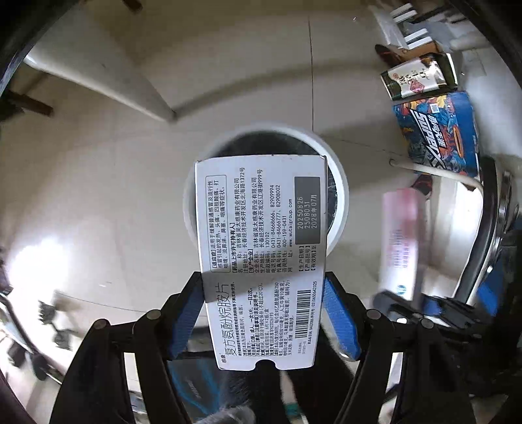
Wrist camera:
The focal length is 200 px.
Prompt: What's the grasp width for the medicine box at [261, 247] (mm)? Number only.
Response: 64

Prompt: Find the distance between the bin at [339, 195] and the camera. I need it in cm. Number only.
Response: 29.1

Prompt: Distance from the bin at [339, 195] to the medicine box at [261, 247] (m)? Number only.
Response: 0.236

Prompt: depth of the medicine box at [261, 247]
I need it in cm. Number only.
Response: 9.4

